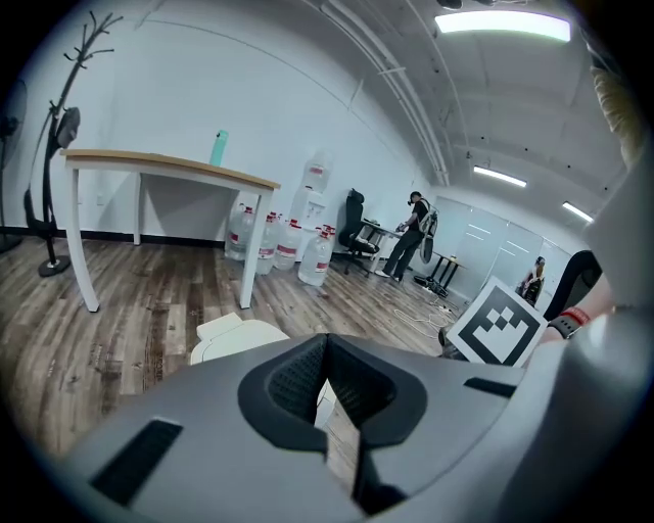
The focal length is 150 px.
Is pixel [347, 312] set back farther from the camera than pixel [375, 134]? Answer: no
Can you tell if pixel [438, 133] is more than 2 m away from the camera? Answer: yes
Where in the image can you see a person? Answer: [414, 235]
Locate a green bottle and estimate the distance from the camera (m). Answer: [219, 147], 0.71 m
